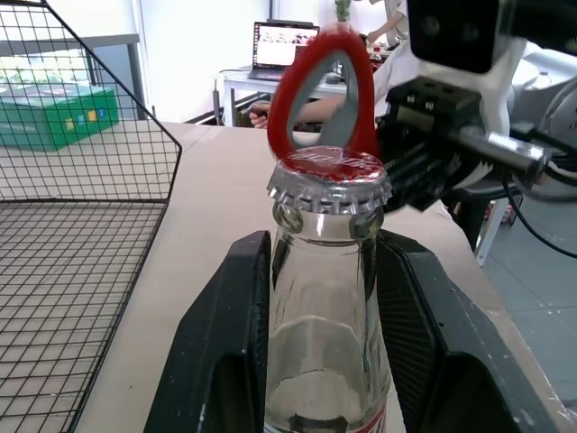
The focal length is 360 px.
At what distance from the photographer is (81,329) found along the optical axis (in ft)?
0.823

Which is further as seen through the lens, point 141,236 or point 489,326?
point 141,236

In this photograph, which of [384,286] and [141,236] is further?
[141,236]

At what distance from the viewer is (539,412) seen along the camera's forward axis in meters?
0.052

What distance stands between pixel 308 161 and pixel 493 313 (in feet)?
0.888

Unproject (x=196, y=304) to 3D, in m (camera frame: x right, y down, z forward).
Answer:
(-0.018, 0.017, 0.070)

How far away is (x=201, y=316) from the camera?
0.065m

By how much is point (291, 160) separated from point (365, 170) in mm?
19

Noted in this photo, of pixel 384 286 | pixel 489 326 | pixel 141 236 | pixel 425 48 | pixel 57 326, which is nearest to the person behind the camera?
pixel 489 326

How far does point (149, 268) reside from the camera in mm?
315

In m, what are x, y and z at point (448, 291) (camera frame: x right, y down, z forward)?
(0.030, 0.014, 0.068)

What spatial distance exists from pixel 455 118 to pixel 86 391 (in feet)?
0.810

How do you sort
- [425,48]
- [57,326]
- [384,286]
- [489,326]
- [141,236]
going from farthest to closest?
[141,236] → [57,326] → [425,48] → [384,286] → [489,326]

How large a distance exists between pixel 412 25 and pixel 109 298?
10.83 inches

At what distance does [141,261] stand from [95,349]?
0.099m

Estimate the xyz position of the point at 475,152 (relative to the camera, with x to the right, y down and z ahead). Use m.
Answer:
(0.078, -0.027, 0.149)

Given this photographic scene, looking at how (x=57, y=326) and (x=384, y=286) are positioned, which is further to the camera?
(x=57, y=326)

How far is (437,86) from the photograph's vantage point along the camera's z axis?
0.168 metres

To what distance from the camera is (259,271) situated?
0.078 meters

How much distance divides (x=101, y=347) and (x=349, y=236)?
0.228 metres

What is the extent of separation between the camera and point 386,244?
3.37 inches

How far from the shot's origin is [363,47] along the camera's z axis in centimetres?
10.9

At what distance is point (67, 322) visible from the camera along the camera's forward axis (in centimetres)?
25.6
